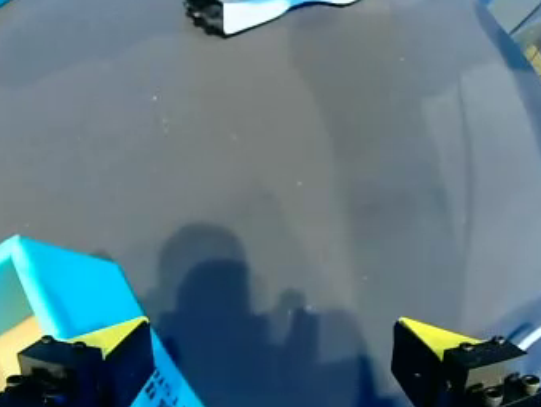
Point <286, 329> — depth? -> approximately 26.3 cm
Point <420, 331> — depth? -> approximately 9.5 cm
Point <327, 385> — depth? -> approximately 25.6 cm
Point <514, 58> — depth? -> approximately 39.4 cm
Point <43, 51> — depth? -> approximately 29.1 cm
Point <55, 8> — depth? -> approximately 30.6 cm
